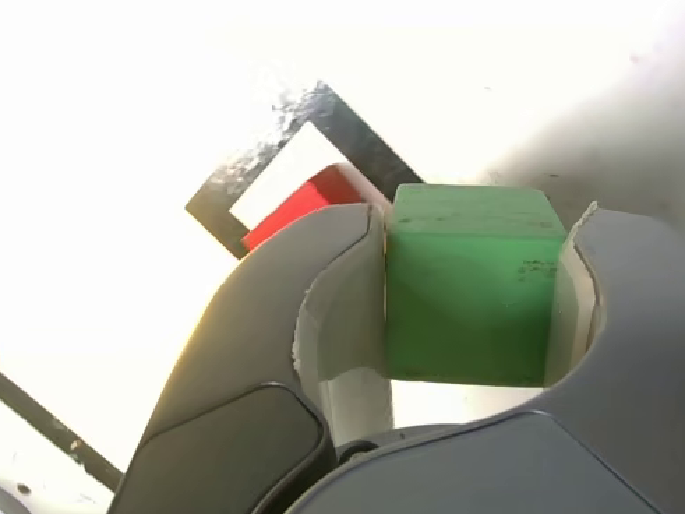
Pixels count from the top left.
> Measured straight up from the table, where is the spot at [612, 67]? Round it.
0 centimeters.
